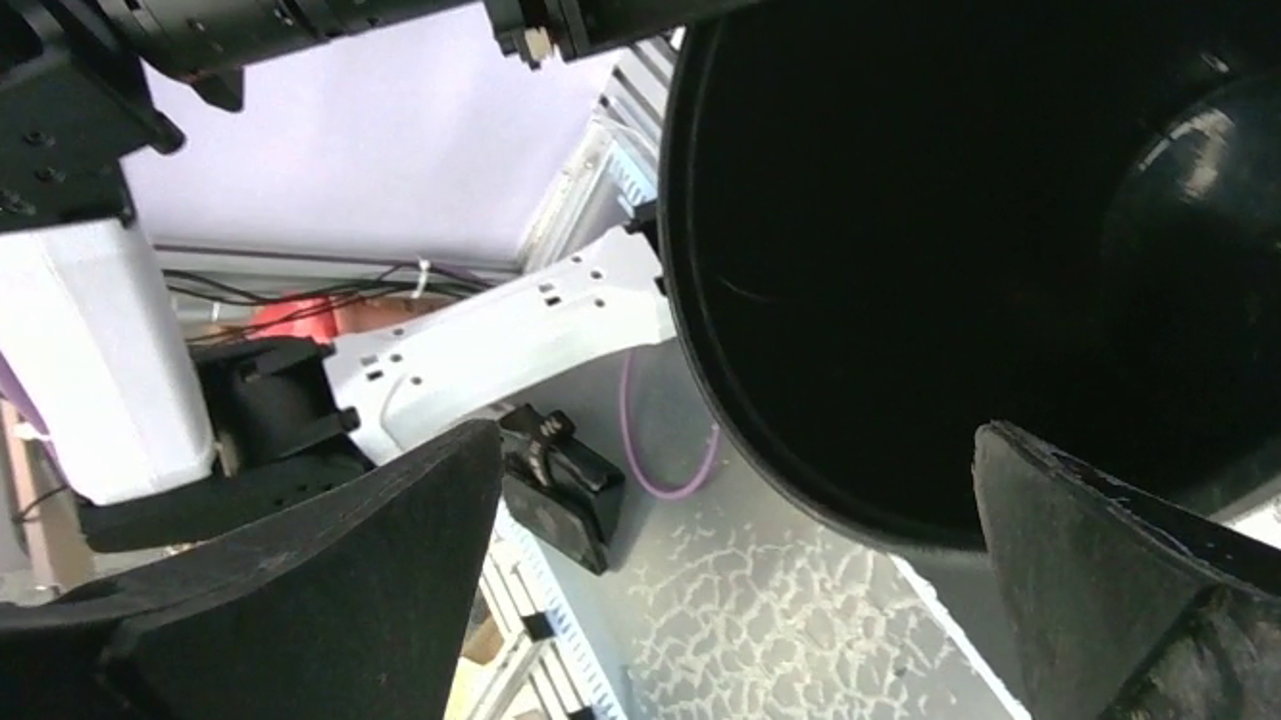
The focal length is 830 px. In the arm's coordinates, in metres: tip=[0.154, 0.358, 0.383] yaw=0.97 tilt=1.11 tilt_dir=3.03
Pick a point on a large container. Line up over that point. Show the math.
Large container: pixel (1108, 181)
Spot straight below the gripper: (1188, 391)
Gap right in the picture: about -0.033 m
Gap up in the picture: about 0.094 m
Picture right, in the arm's axes = (cos(yaw), sin(yaw)) = (cos(0.97), sin(0.97)) = (0.565, 0.825)
Picture up, in the arm's axes = (-sin(yaw), cos(yaw)) = (-0.825, 0.565)
Move = gap right * picture right + gap up * picture up = -0.033 * (0.565, 0.825) + 0.094 * (-0.825, 0.565) = (-0.096, 0.026) m
Target = tip + move = (0.154, 0.358) + (-0.096, 0.026) = (0.058, 0.384) m
Length of the move = sqrt((-0.096)^2 + 0.026^2) = 0.099 m
Lined up already (within 0.02 m)? 0.099 >= 0.02, so no
